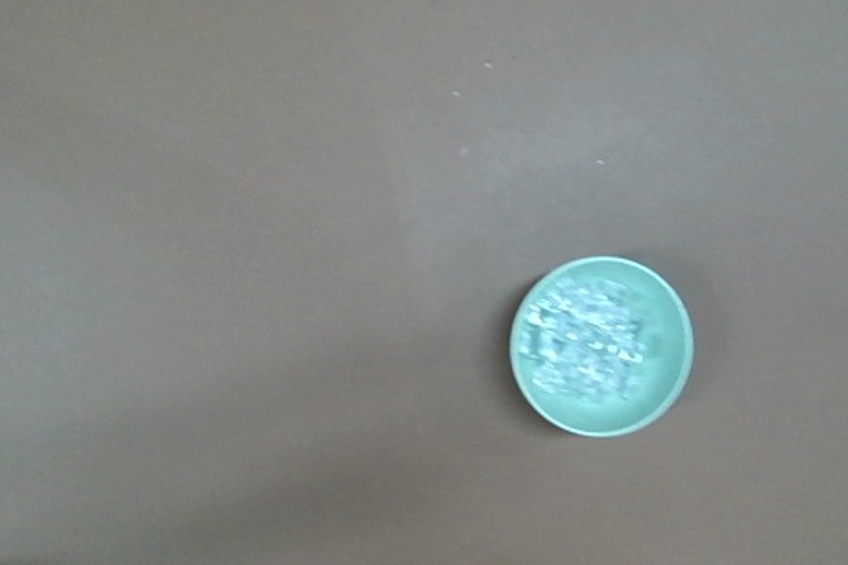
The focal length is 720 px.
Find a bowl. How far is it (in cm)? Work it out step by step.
Location: (603, 342)
Endpoints: (510, 347), (693, 347)
Span in the image = 693 − 510 = 183 px
Actual span ≈ 13.8 cm
Distance from the camera = focal length × actual span / span in the image = 720 × 13.8 / 183 = 54.3 cm
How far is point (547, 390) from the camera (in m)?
0.56
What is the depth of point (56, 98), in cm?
54.6
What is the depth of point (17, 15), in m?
0.54
